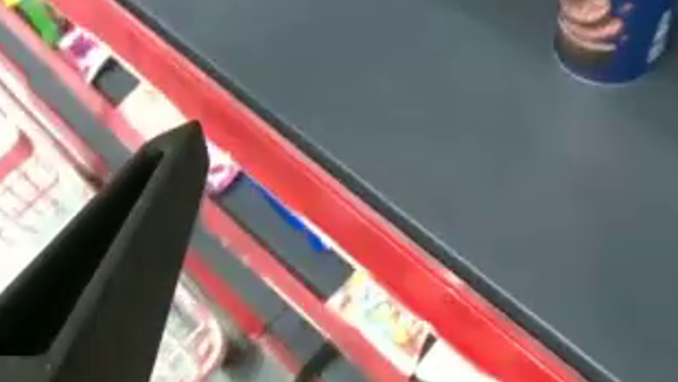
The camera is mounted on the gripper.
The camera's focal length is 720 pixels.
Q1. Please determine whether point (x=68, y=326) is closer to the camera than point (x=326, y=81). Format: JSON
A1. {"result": true}

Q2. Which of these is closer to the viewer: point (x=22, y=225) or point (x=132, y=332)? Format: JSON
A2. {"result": "point (x=132, y=332)"}

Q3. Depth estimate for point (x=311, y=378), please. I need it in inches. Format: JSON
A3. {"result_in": 47.6}

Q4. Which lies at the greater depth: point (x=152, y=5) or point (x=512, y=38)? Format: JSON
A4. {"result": "point (x=152, y=5)"}

